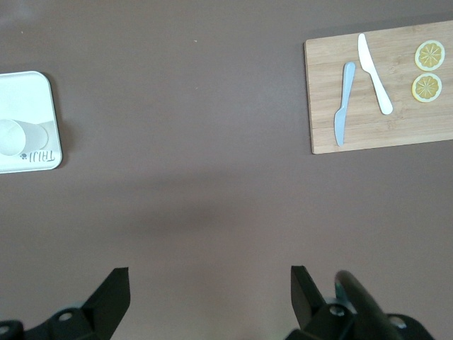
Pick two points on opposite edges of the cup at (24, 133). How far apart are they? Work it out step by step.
Actual span ≈ 6.2 cm
Endpoints: (24, 122), (24, 152)
Span in pixels = 152 − 122 = 30 px
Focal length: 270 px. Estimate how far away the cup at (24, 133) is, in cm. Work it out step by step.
Depth = focal length × actual span / span in pixels = 270 × 6.2 / 30 = 55.8 cm
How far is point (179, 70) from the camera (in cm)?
59.7
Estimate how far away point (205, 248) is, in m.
0.65
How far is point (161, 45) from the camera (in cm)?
59.1
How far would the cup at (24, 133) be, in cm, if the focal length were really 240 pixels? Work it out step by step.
Depth = focal length × actual span / span in pixels = 240 × 6.2 / 30 = 49.6 cm
